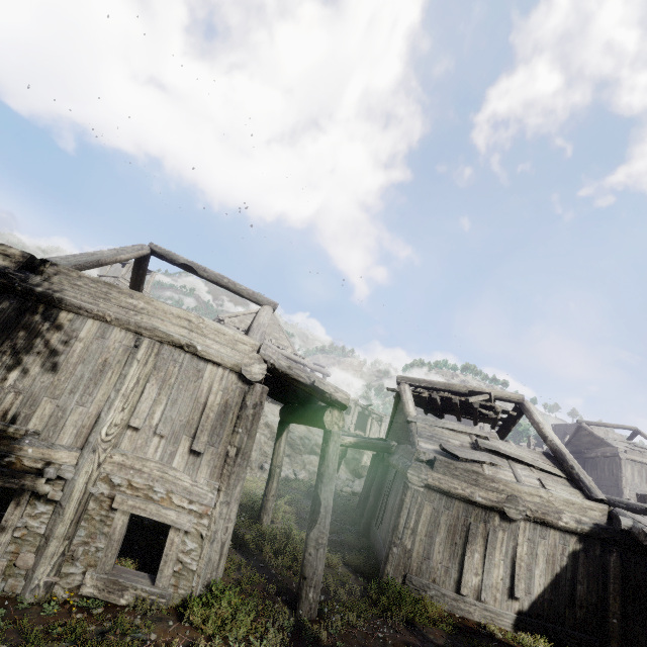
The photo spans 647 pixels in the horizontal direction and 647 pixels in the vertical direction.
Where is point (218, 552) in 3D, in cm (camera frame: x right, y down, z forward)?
(-189, 414, 584)

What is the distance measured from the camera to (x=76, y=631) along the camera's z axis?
4285 mm

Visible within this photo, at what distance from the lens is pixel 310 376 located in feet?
24.4

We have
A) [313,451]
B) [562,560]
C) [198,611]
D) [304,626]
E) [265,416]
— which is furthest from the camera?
[313,451]

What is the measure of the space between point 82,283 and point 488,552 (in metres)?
11.1

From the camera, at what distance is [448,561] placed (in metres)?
8.13

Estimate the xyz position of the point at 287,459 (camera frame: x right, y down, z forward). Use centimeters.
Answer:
(-266, 1007, 2397)

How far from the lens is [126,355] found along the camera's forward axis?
6.30 metres

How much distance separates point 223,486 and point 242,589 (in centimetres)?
230

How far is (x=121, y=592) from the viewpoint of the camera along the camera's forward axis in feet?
17.2

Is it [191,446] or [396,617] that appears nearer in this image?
[191,446]

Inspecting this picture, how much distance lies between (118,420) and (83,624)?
2816 millimetres

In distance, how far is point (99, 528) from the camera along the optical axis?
214 inches

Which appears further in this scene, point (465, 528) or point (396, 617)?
point (465, 528)

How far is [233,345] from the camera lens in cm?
705

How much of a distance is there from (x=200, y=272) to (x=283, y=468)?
1564 cm

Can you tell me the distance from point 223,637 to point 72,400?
463 cm

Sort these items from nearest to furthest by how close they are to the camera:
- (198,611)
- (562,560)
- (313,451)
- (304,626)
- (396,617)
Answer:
(198,611), (304,626), (396,617), (562,560), (313,451)

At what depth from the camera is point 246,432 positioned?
6.56 m

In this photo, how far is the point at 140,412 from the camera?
19.8 ft

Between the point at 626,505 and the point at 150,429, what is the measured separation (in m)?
14.2

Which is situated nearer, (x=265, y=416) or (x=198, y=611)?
(x=198, y=611)

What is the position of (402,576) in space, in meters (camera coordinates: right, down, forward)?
(1.94, 6.20, 7.91)
